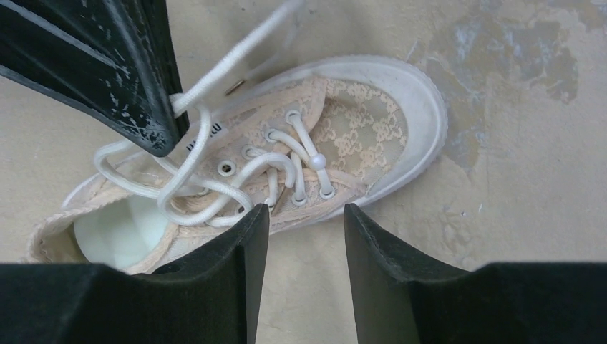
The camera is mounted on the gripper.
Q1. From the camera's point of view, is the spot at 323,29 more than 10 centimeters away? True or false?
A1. True

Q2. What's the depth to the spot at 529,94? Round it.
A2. 22 centimeters

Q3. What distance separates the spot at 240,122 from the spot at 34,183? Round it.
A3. 18 centimeters

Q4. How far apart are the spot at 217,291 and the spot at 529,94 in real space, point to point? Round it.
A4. 25 centimeters

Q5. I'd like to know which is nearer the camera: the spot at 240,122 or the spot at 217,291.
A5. The spot at 217,291

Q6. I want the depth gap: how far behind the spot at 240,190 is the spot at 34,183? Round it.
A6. 7 centimeters

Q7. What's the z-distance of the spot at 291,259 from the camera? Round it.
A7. 23 centimeters

